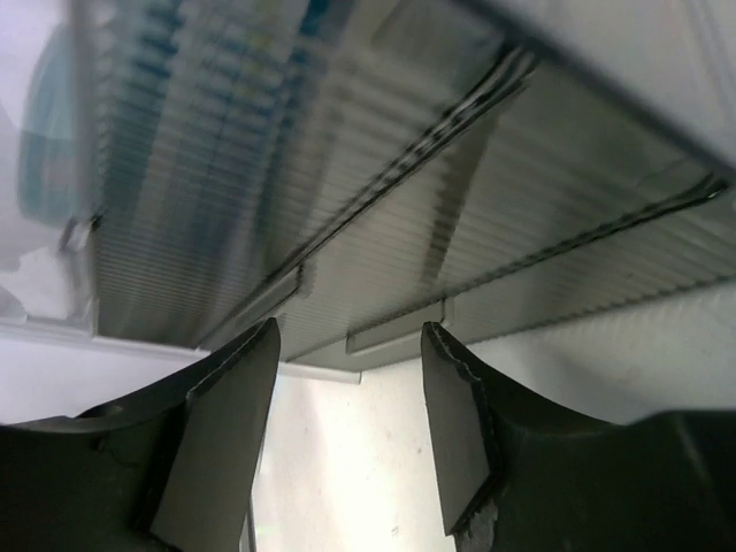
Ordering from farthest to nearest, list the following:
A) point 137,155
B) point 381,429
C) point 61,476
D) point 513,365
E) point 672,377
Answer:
point 381,429 → point 513,365 → point 672,377 → point 137,155 → point 61,476

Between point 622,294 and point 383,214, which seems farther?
point 622,294

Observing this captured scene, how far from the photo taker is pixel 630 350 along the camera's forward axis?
0.14m

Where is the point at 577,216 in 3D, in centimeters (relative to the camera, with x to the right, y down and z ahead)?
(5.0, -1.6, 10.7)

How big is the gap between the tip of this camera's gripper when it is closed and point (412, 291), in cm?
2.6

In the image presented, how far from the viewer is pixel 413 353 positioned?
23.7cm

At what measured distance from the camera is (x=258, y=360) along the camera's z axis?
0.396 ft

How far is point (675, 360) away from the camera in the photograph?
0.13 meters

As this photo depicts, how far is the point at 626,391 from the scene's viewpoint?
0.14 metres

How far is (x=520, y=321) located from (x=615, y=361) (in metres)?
0.04

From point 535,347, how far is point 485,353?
0.03m

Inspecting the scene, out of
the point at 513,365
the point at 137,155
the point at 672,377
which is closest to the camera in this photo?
the point at 137,155

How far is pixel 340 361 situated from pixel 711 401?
179 millimetres

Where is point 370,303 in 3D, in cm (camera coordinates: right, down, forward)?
(0.1, 0.8, 16.9)

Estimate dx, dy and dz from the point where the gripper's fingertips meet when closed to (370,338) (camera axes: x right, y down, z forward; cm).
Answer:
(0.7, 0.8, 4.6)

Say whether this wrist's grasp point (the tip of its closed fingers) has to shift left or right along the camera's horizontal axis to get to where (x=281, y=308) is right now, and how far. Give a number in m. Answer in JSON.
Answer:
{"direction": "left", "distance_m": 0.029}

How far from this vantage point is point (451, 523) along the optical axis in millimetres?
95

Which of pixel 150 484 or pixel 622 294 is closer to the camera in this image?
pixel 150 484

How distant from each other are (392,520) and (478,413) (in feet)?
0.63

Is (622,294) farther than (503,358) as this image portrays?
No

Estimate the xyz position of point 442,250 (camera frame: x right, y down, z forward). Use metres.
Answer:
(0.021, -0.009, 0.128)

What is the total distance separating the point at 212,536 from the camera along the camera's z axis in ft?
0.29

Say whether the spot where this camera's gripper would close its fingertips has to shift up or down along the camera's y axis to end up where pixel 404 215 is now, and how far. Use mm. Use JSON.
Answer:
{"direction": "up", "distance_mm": 34}

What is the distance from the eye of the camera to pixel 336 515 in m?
0.29

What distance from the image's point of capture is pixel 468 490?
0.259 ft

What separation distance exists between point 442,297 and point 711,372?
0.08m

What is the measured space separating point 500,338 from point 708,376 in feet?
0.27
